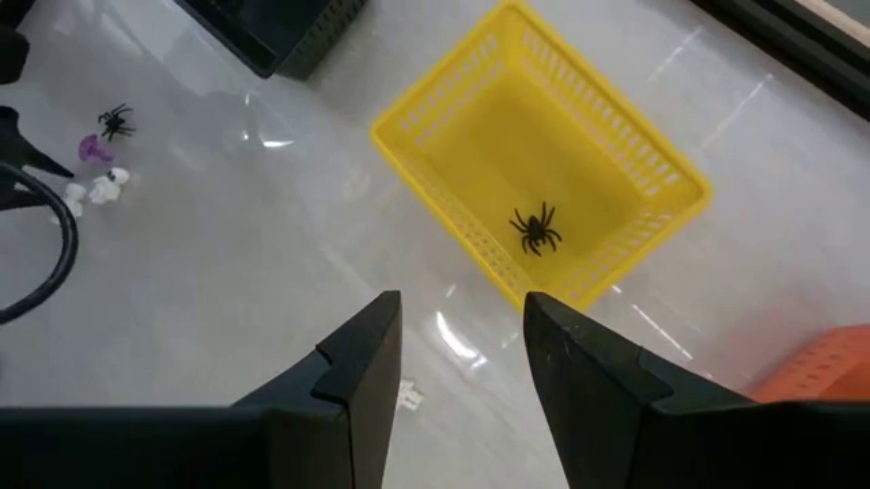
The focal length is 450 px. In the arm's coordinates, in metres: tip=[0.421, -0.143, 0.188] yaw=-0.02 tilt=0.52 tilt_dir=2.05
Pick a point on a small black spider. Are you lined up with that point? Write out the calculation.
Small black spider: pixel (536, 232)
Spot straight below the gripper: (527, 299)
Offset right in the picture ≈ 0.006 m
Offset up in the picture ≈ 0.042 m
Picture right, in the arm's axes = (cos(yaw), sin(yaw)) = (cos(-0.02), sin(-0.02)) = (1.000, -0.020)
Picture up, in the arm's axes = (-sin(yaw), cos(yaw)) = (0.020, 1.000)
Move = offset right * picture right + offset up * picture up = 0.006 * (1.000, -0.020) + 0.042 * (0.020, 1.000) = (0.007, 0.042) m
New position = tip + move = (0.421, -0.143) + (0.007, 0.042) = (0.428, -0.101) m
Length of the move = sqrt(0.007^2 + 0.042^2) = 0.043 m
Lined up (within 0.02 m)? 0.043 >= 0.02, so no
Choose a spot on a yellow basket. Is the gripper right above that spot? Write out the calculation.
Yellow basket: pixel (511, 135)
Spot straight below the gripper: (527, 299)
Offset right in the picture ≈ -0.008 m
Offset up in the picture ≈ 0.106 m
Picture right, in the arm's axes = (cos(yaw), sin(yaw)) = (cos(-0.02), sin(-0.02)) = (1.000, -0.020)
Picture up, in the arm's axes = (-sin(yaw), cos(yaw)) = (0.020, 1.000)
Move = offset right * picture right + offset up * picture up = -0.008 * (1.000, -0.020) + 0.106 * (0.020, 1.000) = (-0.006, 0.106) m
New position = tip + move = (0.421, -0.143) + (-0.006, 0.106) = (0.415, -0.037) m
Length of the move = sqrt((-0.006)^2 + 0.106^2) = 0.106 m
Lined up (within 0.02 m)? 0.106 >= 0.02, so no
